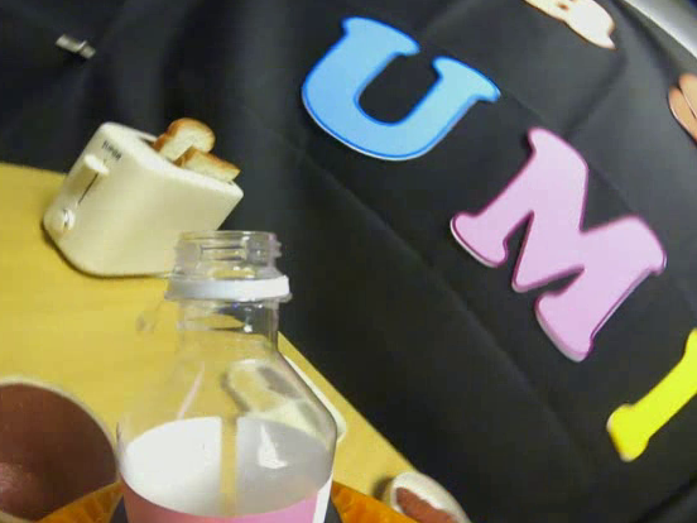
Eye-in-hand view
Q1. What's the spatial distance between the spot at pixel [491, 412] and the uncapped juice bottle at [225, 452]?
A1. 691 mm

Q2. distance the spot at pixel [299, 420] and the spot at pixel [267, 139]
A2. 741 mm

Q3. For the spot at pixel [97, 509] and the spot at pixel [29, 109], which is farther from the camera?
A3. the spot at pixel [29, 109]

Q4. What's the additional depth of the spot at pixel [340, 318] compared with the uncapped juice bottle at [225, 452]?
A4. 633 mm

